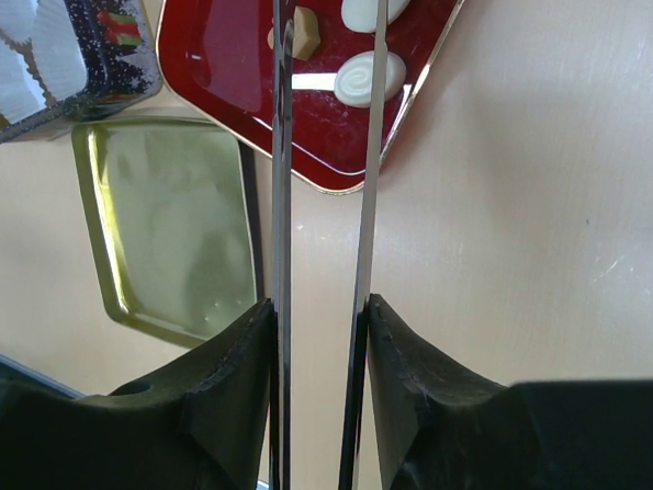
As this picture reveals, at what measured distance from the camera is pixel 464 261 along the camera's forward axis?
0.755 ft

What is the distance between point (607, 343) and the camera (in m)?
0.20

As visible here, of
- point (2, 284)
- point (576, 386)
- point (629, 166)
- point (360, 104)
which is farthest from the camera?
point (2, 284)

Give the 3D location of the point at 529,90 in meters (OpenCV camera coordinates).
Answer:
(0.092, -0.070, 0.193)

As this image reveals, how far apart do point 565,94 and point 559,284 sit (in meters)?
0.09

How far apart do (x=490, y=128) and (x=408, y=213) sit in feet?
0.20

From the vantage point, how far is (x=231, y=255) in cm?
31.3

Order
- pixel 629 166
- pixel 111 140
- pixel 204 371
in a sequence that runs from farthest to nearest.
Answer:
pixel 111 140 > pixel 629 166 > pixel 204 371

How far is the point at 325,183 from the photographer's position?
243 mm

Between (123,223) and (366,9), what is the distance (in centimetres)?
26.6

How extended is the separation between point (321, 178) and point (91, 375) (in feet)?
1.24

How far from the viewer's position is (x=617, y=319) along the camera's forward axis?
20.0 centimetres

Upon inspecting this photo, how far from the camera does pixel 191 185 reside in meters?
0.31

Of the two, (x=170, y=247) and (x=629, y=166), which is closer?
(x=629, y=166)

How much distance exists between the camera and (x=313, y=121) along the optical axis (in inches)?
9.80

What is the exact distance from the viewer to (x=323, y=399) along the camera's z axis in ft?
1.02

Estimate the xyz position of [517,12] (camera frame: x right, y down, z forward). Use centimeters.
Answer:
(8.4, -10.2, 18.7)

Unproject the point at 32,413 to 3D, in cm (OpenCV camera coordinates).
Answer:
(-2.5, 1.4, 3.6)

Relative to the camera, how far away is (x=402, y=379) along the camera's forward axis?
0.08 m

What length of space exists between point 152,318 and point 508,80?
332mm

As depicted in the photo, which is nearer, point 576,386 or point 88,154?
point 576,386

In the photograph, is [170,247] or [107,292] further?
[107,292]
